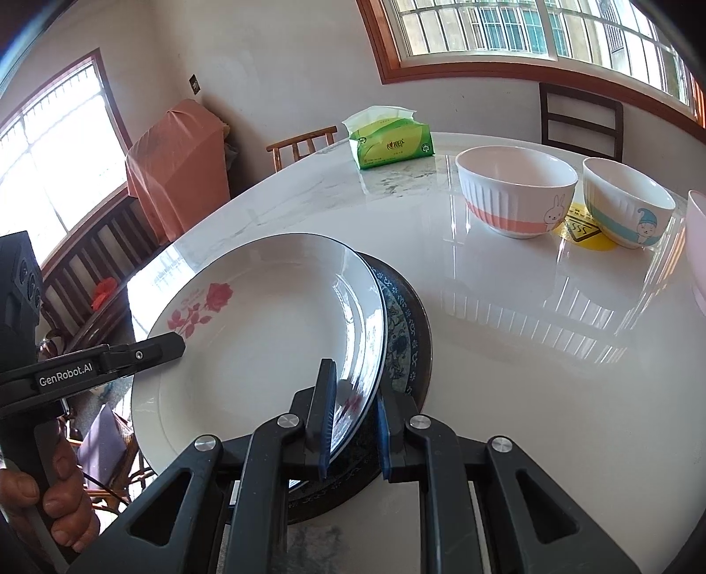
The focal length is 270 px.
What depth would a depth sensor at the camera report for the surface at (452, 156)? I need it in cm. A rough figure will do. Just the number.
40
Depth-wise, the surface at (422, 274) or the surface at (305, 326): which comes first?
surface at (305, 326)
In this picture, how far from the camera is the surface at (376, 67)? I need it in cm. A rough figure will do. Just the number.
92
